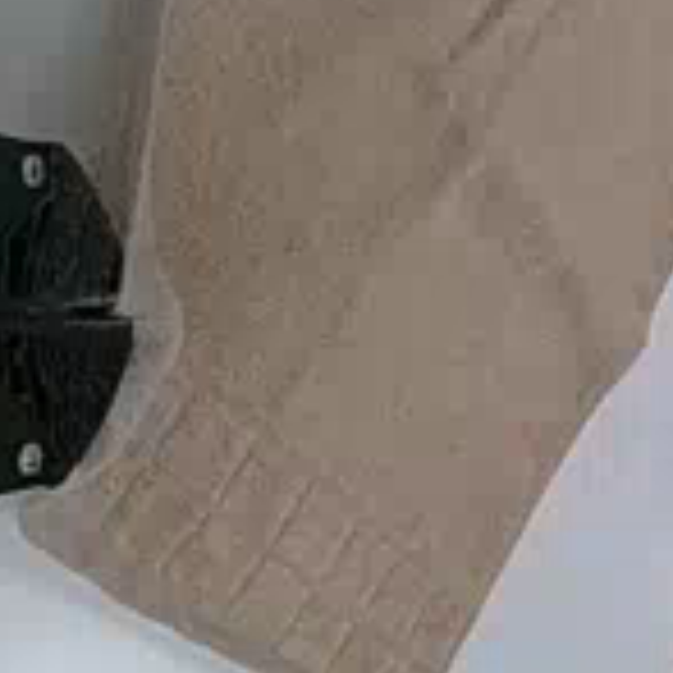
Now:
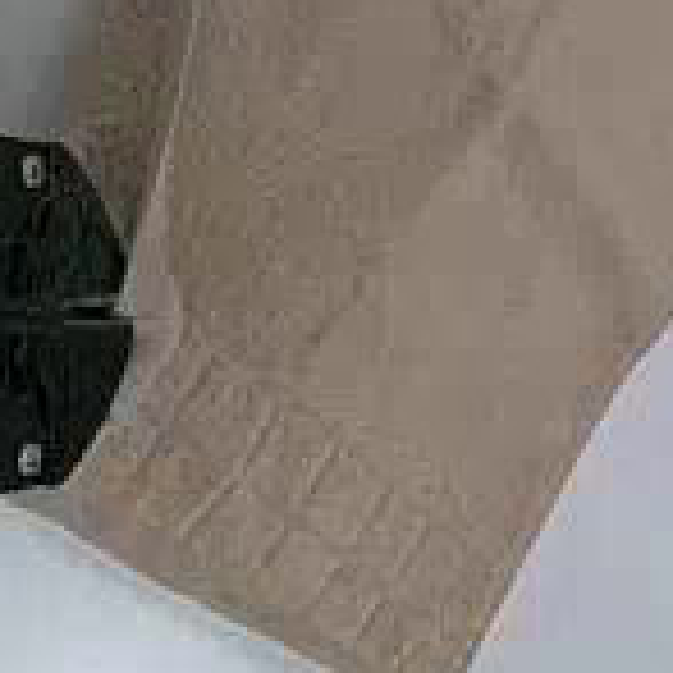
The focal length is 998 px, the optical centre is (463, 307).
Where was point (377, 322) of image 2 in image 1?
[351, 362]
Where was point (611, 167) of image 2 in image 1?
[577, 212]
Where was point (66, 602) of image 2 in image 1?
[50, 631]
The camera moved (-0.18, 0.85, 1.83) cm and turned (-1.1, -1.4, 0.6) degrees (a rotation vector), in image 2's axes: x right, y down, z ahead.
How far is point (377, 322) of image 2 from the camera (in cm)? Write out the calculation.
In image 1: (351, 362)
Lens distortion: small
Without the rotation = (351, 362) rotated by (1.1, 1.4, -0.6) degrees = (376, 344)
Parallax in y = 344 - 322 = 22 px
Pixels from centre = 344 - 307 = 37 px
Depth = (focal length * move down - pixels from centre * move ahead) / parallax = (998 * 0.85 - 37 * 1.83) / 22 = (848.3 - 67.71) / 22 = 780.59 / 22 = 35.5 cm
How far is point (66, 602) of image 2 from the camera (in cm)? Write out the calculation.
In image 1: (50, 631)
Lens distortion: small
Without the rotation = (50, 631) rotated by (1.1, 1.4, -0.6) degrees = (84, 611)
Parallax in x = 84 - 66 = 18 px
Pixels from centre = 84 - 463 = -379 px
Depth = (focal length * move right - pixels from centre * move ahead) / parallax = (998 * (-0.18) - (-379) * 1.83) / 18 = (-179.64 - (-693.57)) / 18 = 513.93 / 18 = 28.6 cm
